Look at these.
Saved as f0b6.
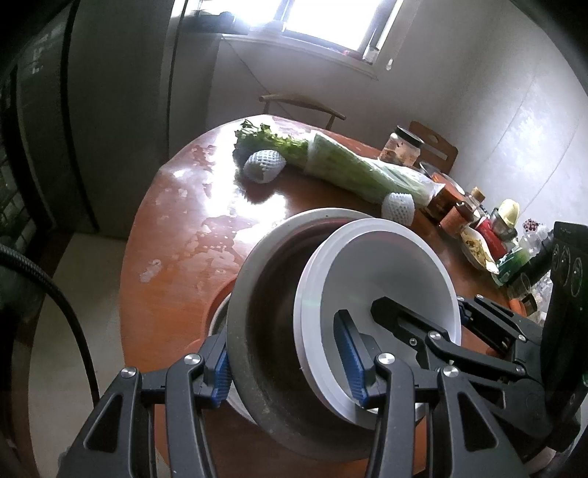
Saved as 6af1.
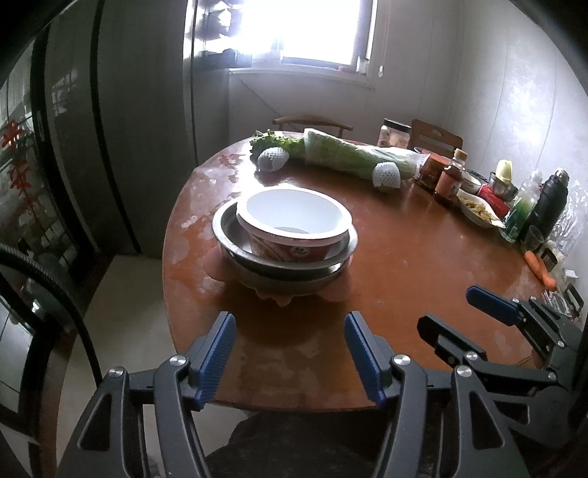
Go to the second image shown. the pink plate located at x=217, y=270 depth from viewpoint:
22.1cm
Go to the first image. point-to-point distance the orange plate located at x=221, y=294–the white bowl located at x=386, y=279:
12.9cm
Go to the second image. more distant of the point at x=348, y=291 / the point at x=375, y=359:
the point at x=348, y=291
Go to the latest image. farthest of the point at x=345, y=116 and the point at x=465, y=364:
the point at x=345, y=116
